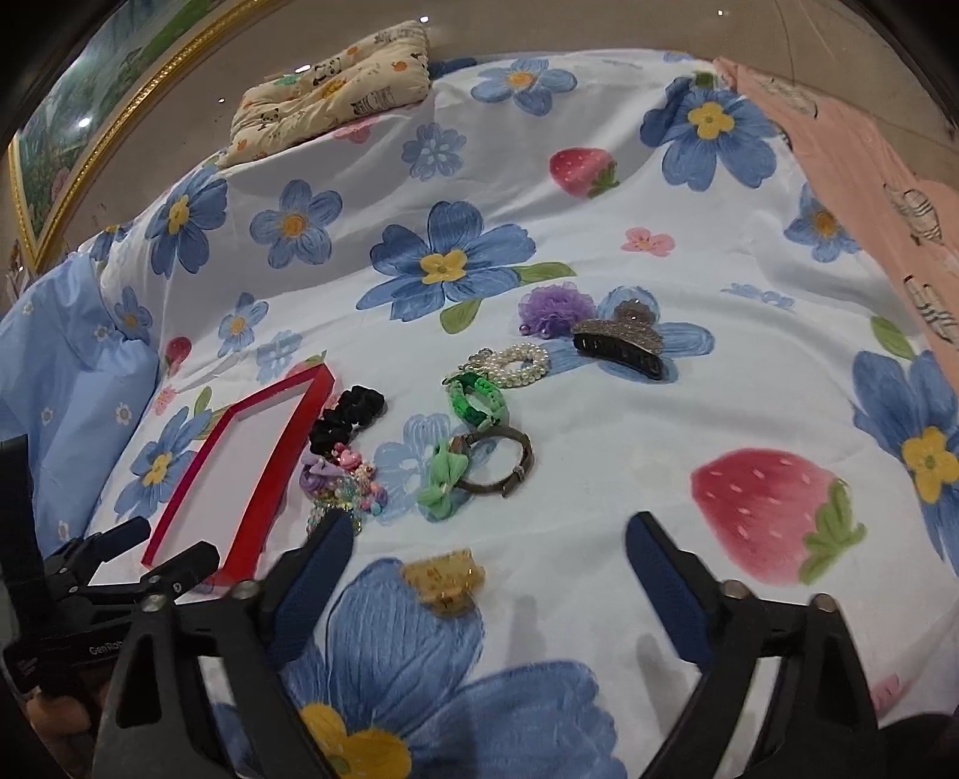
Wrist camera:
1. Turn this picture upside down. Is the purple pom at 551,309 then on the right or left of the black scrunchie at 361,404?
left
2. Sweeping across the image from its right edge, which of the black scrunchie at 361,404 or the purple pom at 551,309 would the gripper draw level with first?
the purple pom
